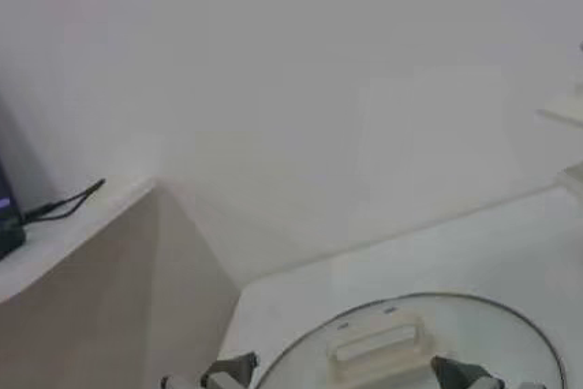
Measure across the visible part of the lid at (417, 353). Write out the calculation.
Actual size ≈ 25.9 cm
Edges: (298, 340), (563, 371)
Size in pixels = √((563 - 298)² + (371 - 340)²) = 267 px
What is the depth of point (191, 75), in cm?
58.7
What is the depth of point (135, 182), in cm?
60.9
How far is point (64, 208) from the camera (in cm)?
59.8
